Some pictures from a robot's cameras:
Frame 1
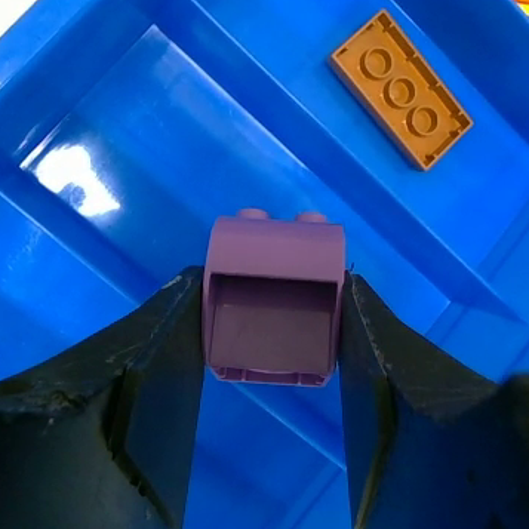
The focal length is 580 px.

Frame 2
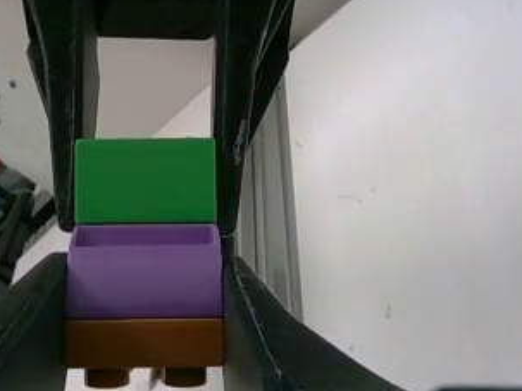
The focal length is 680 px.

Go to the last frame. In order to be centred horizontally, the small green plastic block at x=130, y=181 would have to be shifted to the right.
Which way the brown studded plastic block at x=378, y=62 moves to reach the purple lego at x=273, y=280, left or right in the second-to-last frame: left.
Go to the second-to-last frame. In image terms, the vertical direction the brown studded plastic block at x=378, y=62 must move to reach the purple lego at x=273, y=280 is down.
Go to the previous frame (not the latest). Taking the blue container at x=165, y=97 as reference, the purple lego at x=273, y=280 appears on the right side in the photo.
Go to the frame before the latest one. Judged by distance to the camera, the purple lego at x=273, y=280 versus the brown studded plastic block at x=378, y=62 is closer.
